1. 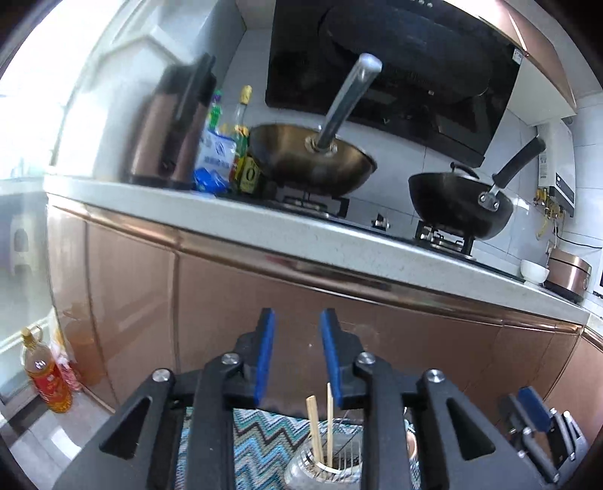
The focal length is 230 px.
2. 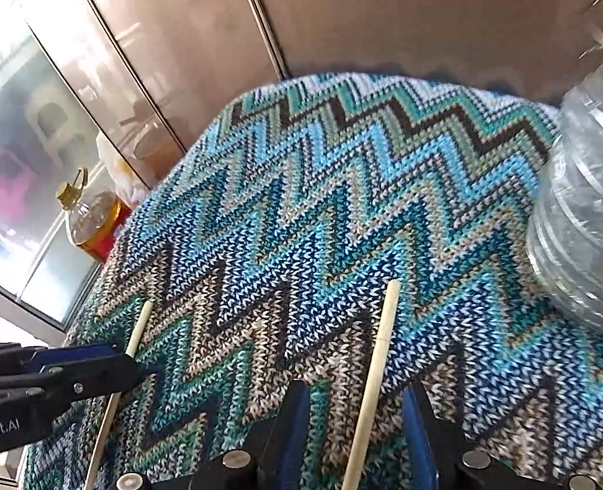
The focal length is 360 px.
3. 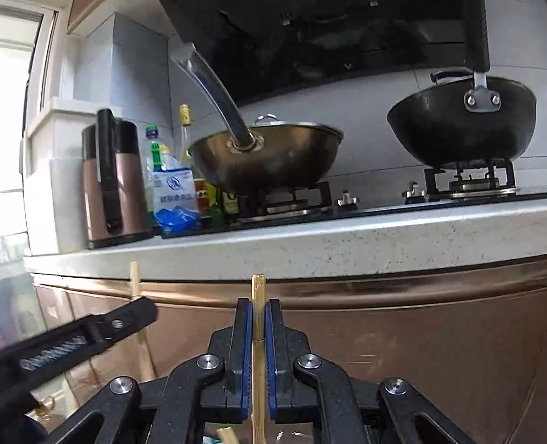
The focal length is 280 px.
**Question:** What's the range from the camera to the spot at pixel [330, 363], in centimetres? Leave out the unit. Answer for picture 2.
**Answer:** 14.5

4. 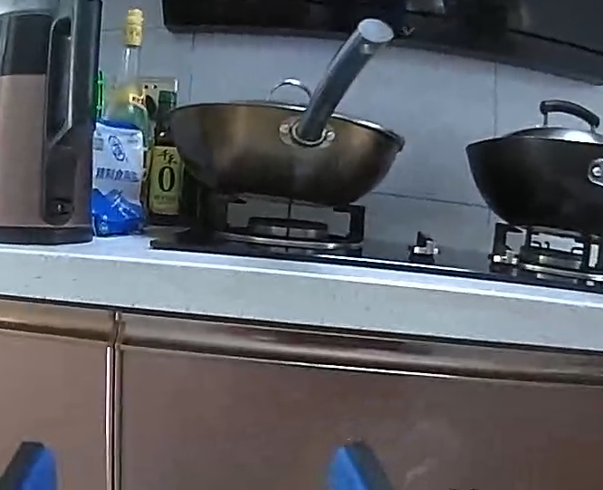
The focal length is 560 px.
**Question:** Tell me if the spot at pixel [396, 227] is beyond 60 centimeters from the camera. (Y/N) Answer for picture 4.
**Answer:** Y.

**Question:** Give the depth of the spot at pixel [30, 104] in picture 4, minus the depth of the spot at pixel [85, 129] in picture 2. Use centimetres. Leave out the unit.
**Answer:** -32.2

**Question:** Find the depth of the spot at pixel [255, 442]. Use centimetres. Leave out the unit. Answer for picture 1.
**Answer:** 27.4

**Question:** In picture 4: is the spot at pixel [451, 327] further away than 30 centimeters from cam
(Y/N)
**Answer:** Y.

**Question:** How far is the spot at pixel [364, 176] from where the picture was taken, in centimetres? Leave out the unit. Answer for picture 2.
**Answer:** 20.0

